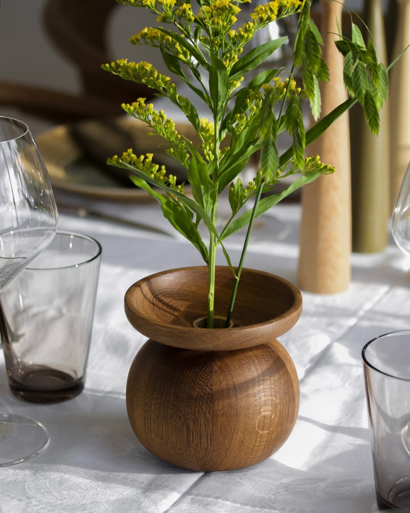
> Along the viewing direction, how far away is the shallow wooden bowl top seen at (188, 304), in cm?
~80.2 cm.
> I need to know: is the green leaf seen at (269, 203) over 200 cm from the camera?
No.
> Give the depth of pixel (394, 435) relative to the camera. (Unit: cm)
~68.3 cm.
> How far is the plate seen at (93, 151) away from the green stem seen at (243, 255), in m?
~0.571 m.
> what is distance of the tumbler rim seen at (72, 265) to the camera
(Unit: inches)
~33.6 in.
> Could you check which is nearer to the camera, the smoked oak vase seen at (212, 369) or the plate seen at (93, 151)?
The smoked oak vase.
